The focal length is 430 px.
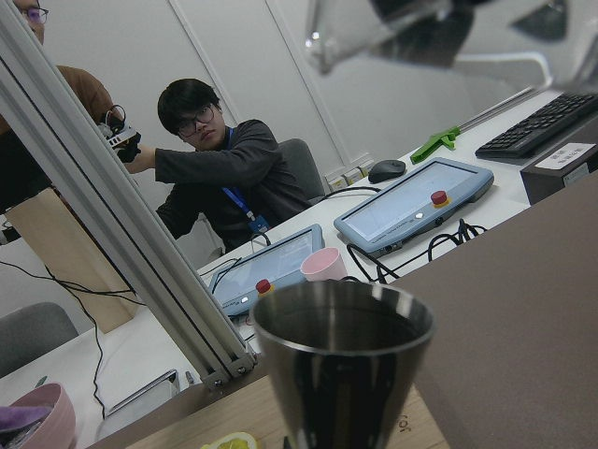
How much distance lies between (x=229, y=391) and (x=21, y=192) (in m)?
0.804

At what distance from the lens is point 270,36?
218.1cm

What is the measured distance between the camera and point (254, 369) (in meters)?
0.533

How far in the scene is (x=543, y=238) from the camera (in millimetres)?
492

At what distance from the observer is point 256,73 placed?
7.315 feet

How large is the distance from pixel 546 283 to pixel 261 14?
6.831ft

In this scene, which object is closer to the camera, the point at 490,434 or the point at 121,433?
the point at 490,434

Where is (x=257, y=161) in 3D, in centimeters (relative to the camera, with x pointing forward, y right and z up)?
(132.8, -12.9, 20.0)

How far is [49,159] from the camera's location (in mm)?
423

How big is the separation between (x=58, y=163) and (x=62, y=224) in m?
0.741

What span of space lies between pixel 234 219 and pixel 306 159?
36.2cm

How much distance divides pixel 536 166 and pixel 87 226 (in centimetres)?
65.9

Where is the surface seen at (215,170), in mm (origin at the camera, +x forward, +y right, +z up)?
(1255, -243, 162)

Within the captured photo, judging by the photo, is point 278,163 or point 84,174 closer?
point 84,174

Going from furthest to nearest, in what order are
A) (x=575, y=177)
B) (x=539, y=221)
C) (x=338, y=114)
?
(x=338, y=114)
(x=575, y=177)
(x=539, y=221)

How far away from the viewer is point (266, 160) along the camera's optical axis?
1.357 metres

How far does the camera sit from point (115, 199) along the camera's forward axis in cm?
44.5

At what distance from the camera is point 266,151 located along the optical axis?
53.71 inches

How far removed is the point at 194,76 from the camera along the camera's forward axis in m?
2.186

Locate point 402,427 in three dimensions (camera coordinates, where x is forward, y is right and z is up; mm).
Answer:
(353, 84, -163)

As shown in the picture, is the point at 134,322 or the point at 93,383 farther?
the point at 134,322

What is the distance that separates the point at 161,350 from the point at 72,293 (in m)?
0.346

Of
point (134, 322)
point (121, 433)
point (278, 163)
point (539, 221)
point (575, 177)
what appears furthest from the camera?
point (278, 163)
